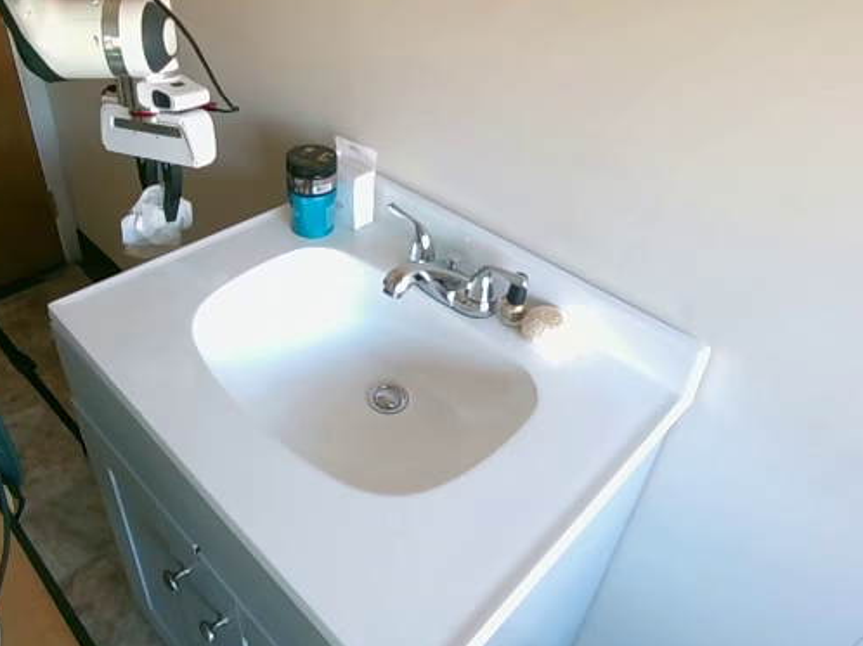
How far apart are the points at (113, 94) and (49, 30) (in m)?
0.209
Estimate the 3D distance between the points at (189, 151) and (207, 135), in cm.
3.2
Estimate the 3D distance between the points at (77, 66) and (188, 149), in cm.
17.5
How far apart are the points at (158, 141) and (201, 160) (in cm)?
7.9
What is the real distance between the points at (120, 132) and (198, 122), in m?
0.152
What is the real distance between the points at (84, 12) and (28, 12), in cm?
8.1
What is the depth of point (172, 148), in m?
0.938
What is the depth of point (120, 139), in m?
0.991
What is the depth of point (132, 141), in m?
0.978
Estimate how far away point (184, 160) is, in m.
0.934
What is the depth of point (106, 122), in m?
0.994
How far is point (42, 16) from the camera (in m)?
0.764
